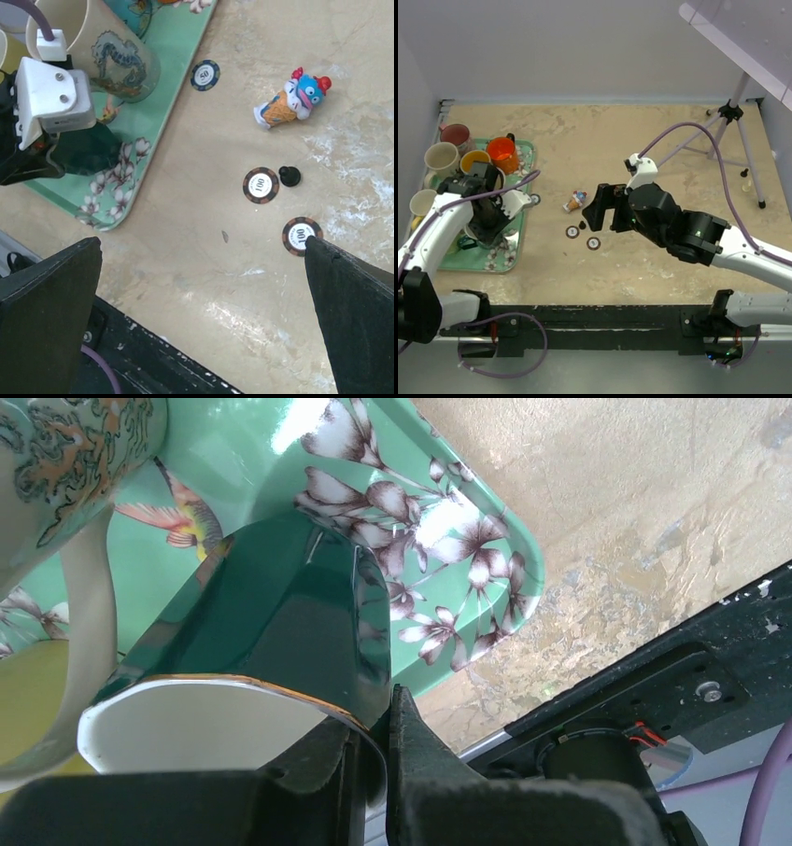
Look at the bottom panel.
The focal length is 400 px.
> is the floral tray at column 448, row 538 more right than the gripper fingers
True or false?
True.
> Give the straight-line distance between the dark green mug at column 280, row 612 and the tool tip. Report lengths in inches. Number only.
2.0
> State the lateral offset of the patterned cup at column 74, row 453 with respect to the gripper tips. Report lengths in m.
left 0.076
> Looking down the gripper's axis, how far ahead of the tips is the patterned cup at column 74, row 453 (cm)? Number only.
2.0
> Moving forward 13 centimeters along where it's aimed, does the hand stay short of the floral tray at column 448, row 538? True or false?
False.
